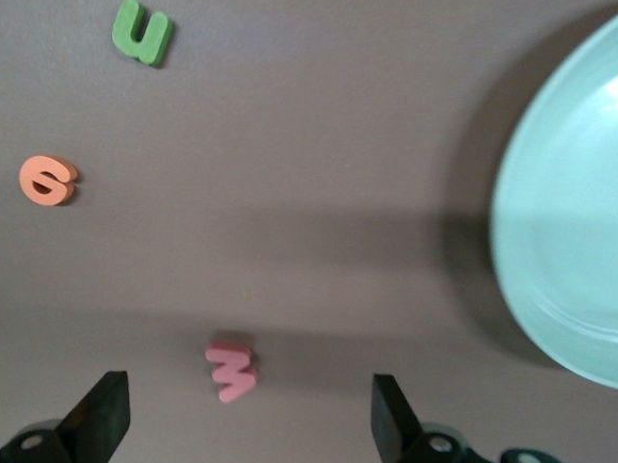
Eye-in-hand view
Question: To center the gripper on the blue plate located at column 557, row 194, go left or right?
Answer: Right.

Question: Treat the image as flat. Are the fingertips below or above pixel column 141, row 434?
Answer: Above.

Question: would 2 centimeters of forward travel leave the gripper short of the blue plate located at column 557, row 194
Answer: Yes.

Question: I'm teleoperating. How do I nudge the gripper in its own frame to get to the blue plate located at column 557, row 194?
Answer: Right: 15.1 centimeters, up: 7.4 centimeters, forward: 5.0 centimeters.

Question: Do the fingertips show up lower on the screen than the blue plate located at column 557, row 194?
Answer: Yes.

